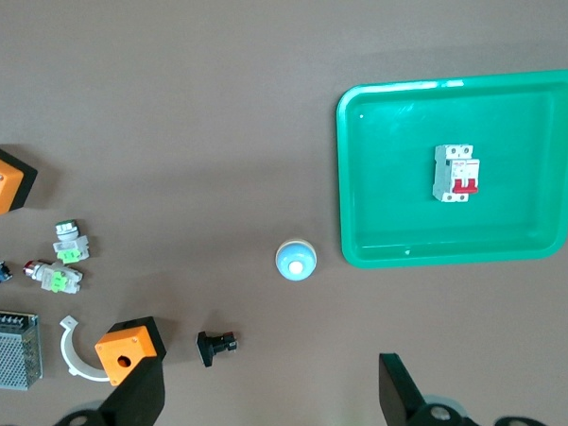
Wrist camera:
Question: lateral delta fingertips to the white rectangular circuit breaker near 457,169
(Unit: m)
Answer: Should be 0.227 m right.

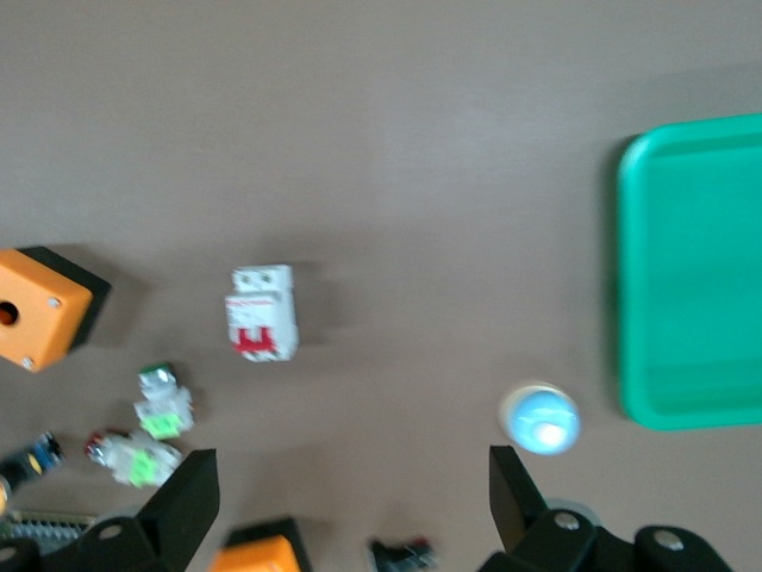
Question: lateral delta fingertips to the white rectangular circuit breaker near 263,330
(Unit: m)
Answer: Should be 0.082 m left.

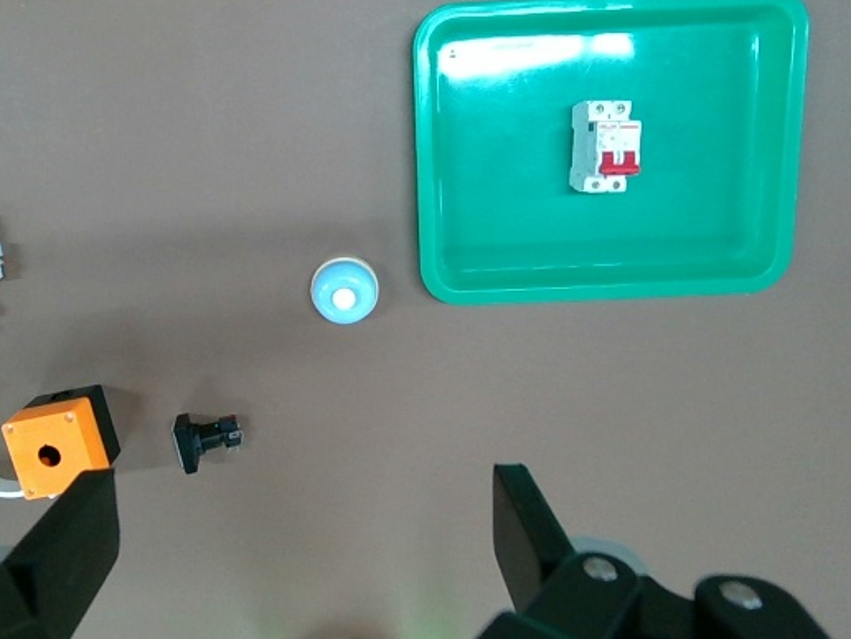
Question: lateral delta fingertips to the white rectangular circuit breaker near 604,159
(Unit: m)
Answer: Should be 0.225 m right.

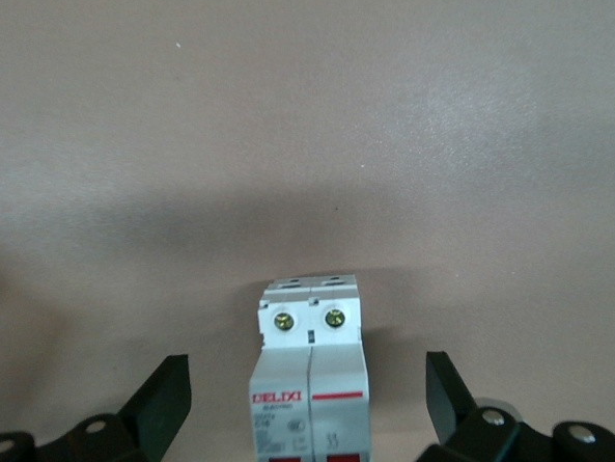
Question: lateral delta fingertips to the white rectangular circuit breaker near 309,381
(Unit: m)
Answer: Should be 0.003 m right.

